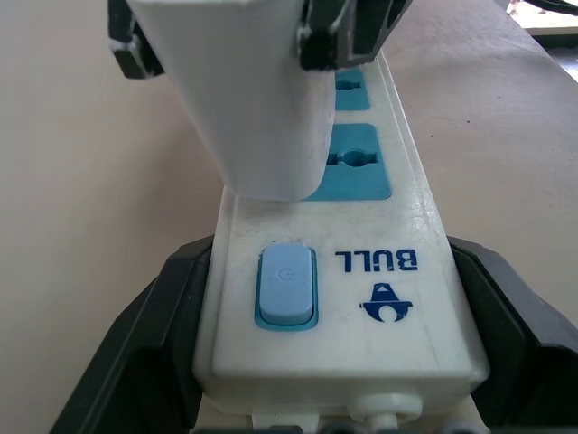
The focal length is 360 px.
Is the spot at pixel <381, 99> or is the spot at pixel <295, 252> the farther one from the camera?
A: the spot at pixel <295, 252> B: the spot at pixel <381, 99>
B

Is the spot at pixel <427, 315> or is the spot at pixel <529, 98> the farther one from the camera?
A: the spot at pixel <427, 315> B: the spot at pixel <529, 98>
B

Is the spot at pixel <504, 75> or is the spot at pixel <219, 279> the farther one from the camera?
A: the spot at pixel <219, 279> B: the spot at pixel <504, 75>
B

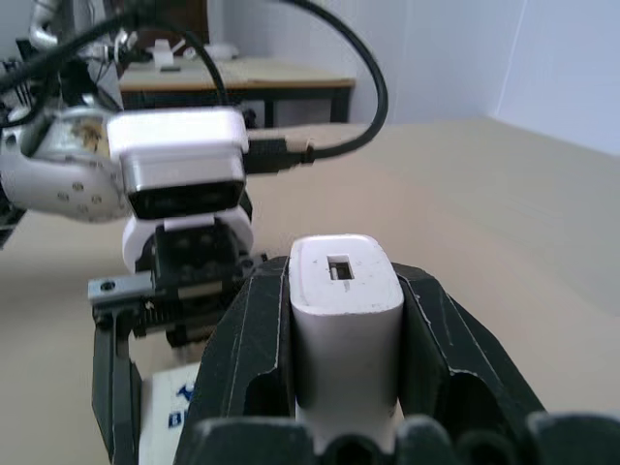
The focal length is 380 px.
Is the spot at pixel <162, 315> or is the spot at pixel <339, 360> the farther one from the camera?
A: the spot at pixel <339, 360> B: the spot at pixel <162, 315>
B

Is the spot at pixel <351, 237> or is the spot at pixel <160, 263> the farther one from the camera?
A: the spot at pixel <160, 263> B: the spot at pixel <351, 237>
A

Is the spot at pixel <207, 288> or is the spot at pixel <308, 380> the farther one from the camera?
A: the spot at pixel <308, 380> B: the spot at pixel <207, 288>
B

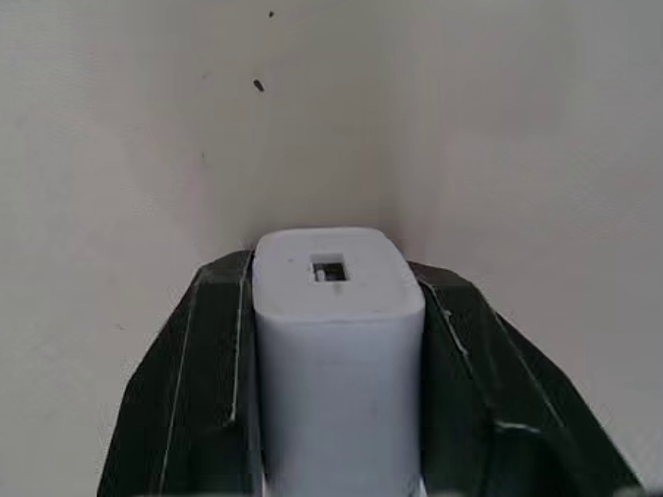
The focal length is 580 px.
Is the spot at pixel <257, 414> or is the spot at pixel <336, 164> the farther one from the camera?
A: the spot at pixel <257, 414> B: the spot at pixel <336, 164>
B

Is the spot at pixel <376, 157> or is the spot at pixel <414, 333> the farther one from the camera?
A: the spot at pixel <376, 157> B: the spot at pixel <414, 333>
A

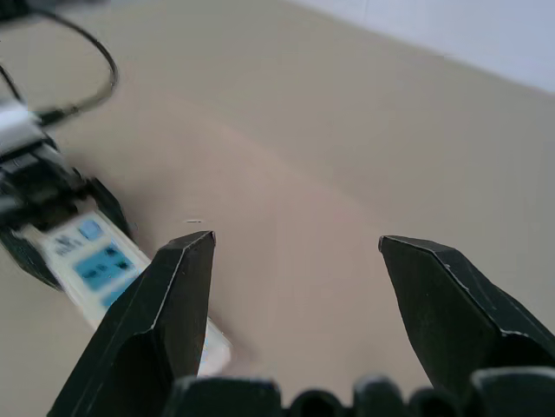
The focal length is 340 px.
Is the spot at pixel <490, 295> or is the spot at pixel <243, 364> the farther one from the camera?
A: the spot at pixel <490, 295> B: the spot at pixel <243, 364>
B

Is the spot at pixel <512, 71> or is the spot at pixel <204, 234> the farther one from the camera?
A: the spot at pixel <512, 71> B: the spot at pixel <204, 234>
A

